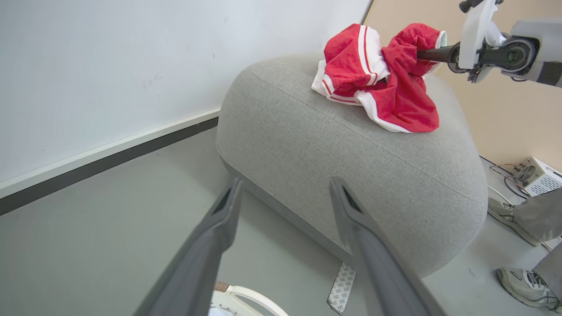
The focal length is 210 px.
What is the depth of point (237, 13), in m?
0.594
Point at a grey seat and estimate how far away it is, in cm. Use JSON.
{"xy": [334, 145], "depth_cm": 37.4}
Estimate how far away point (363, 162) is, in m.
0.361
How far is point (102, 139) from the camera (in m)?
0.482
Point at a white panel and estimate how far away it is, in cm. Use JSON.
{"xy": [375, 54], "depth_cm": 36.9}
